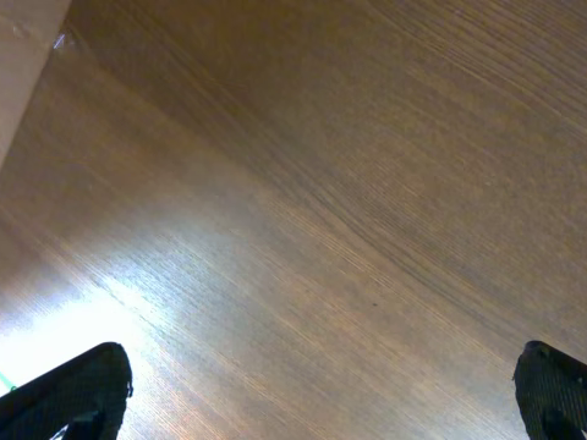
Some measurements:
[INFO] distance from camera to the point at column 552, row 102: 0.289 m
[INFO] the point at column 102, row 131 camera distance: 0.429 m
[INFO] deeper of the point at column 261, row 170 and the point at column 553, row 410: the point at column 261, row 170
